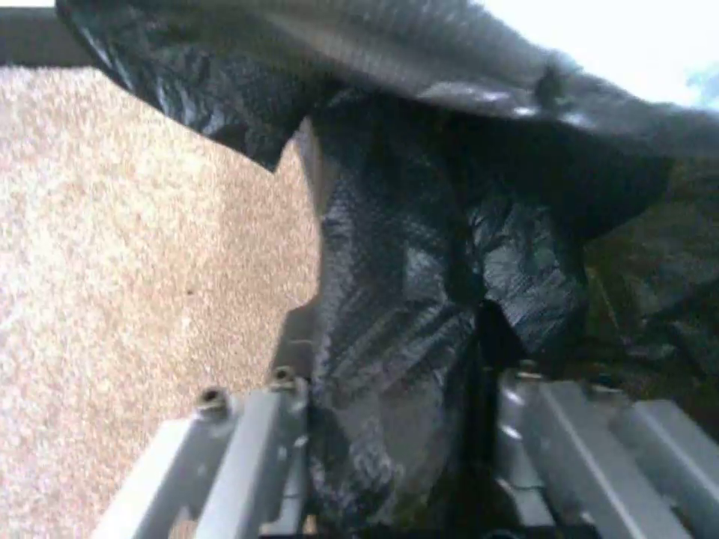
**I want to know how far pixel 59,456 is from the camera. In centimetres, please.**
The camera is 30.5 cm from pixel 59,456.

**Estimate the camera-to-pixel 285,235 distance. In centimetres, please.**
Roughly 37.8 cm.

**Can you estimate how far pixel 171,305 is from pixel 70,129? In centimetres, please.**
Close to 18.2 cm.

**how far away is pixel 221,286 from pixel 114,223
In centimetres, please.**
About 11.5 cm apart.

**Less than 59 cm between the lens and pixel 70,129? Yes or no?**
Yes.

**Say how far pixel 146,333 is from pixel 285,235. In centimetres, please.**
Somewhere around 14.6 cm.

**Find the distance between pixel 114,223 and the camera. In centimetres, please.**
Roughly 35.7 cm from the viewpoint.

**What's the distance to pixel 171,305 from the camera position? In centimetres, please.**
Roughly 34.5 cm.

